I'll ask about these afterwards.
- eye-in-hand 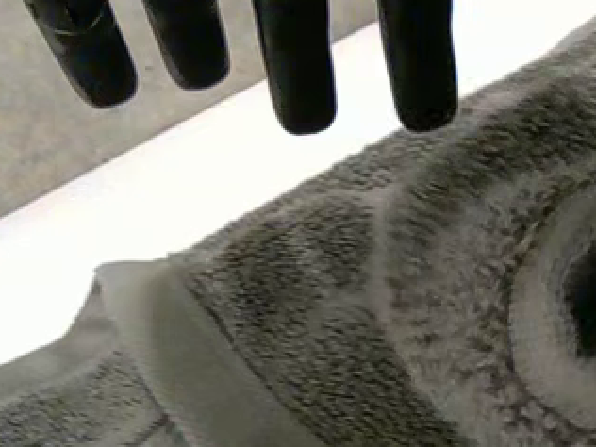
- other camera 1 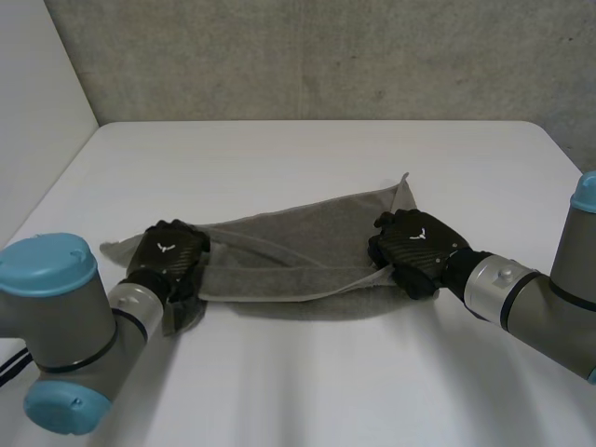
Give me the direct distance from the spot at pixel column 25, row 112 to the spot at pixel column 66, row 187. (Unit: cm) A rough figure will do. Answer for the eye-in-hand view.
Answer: It's about 7 cm.
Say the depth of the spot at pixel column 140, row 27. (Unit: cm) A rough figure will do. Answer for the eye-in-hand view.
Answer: 66 cm.
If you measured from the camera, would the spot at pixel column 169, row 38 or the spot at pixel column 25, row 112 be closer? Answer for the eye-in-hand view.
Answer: Pretty sure it's the spot at pixel column 169, row 38.
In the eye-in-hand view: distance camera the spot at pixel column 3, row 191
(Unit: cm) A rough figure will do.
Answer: Looks like 66 cm.
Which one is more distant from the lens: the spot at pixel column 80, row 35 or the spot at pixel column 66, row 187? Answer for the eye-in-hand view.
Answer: The spot at pixel column 66, row 187, it's more distant.
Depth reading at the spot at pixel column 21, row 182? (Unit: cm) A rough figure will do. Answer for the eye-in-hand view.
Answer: I'd estimate 66 cm.
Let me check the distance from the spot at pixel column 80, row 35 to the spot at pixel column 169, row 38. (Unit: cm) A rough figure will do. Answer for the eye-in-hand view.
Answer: The distance is about 2 cm.
